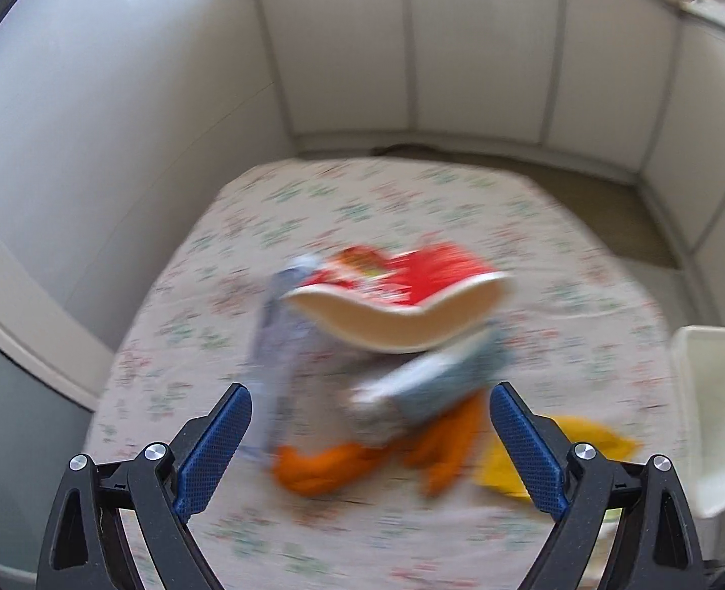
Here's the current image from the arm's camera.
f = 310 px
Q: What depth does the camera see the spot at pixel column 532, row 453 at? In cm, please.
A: The spot at pixel column 532, row 453 is at a depth of 7.0 cm.
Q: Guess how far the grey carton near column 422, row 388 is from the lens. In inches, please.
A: Seen from the camera, the grey carton near column 422, row 388 lies at a depth of 7.1 in.
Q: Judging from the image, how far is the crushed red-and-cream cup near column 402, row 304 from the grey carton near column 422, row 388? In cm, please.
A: Straight-line distance, the crushed red-and-cream cup near column 402, row 304 to the grey carton near column 422, row 388: 5.4 cm.
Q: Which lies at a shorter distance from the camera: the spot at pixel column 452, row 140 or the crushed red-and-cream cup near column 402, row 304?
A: Weighing the spot at pixel column 452, row 140 against the crushed red-and-cream cup near column 402, row 304 for camera distance, the nearer is the crushed red-and-cream cup near column 402, row 304.
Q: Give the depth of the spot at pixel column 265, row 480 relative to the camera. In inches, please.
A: The range from the camera to the spot at pixel column 265, row 480 is 7.8 in.
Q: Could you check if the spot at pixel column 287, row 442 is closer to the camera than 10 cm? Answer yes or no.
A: No.
